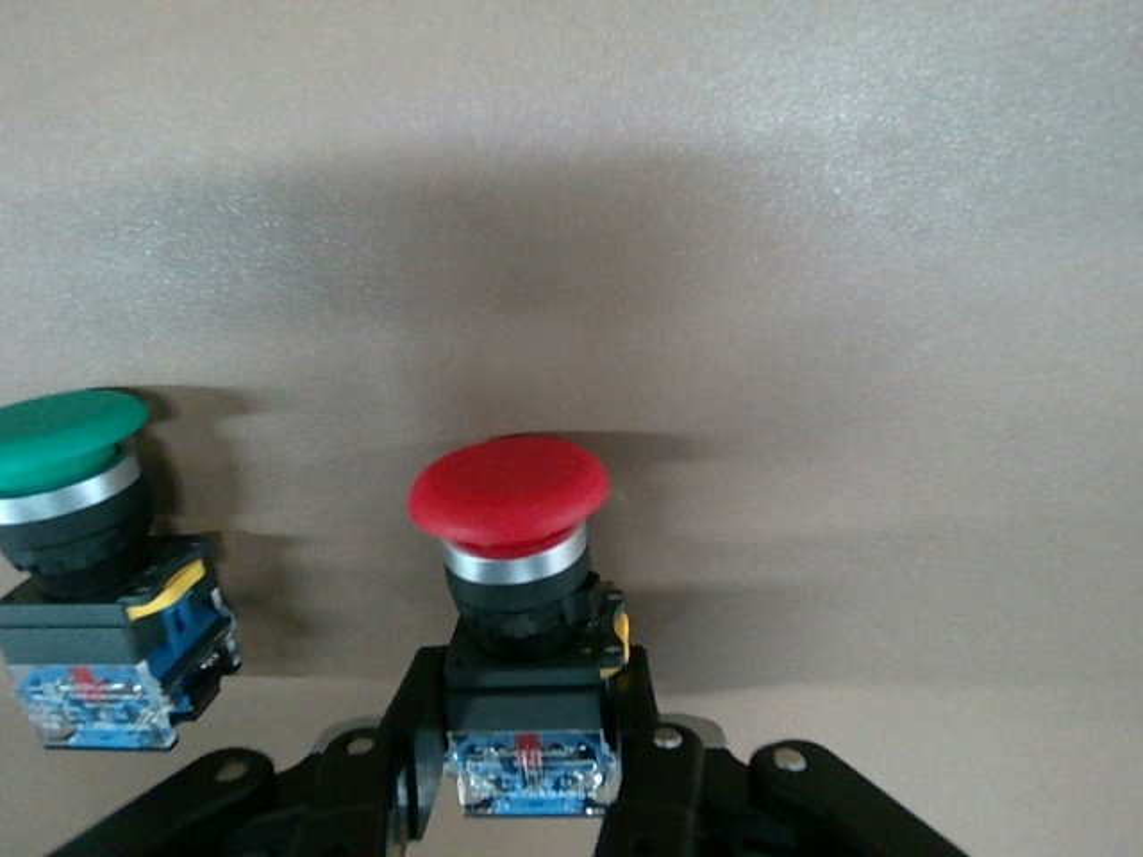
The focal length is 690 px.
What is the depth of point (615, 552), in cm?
16.3
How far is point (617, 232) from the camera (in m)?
0.139
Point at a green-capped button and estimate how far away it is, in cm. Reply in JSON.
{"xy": [58, 438], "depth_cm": 14.1}
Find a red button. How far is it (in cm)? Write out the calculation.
Pixel: (506, 499)
Endpoints: (409, 497), (604, 497)
Apparent size = 604 - 409 = 195 px
True size ~ 3.9 cm
Distance = focal length * true size / apparent size = 690 * 3.9 / 195 = 13.8 cm
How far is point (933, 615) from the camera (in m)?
0.159
